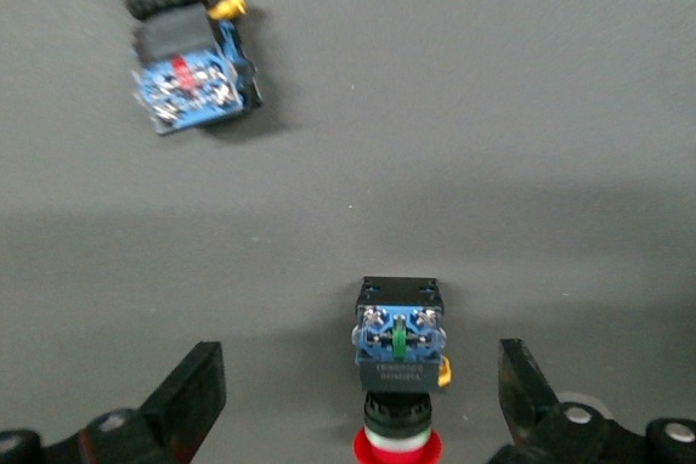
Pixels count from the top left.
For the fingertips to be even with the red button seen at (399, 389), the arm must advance 22 millimetres.
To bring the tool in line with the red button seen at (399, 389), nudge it right.
